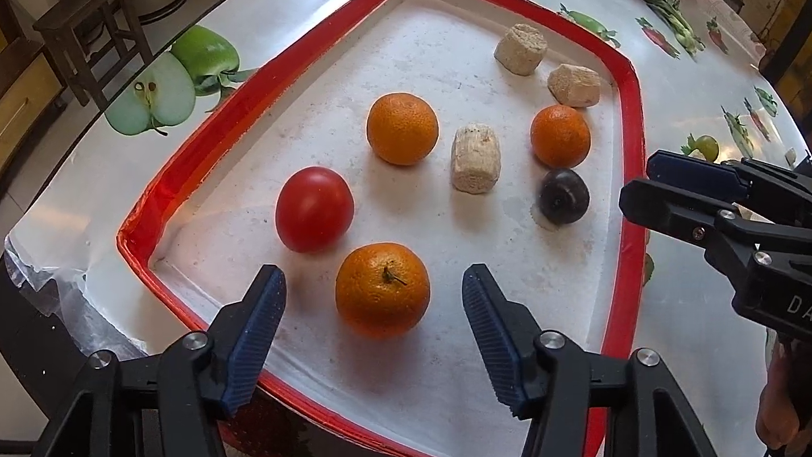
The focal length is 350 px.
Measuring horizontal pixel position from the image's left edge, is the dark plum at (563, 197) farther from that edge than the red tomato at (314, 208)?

yes

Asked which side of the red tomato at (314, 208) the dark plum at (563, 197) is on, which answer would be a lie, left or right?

left

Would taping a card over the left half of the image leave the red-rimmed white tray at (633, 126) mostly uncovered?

yes

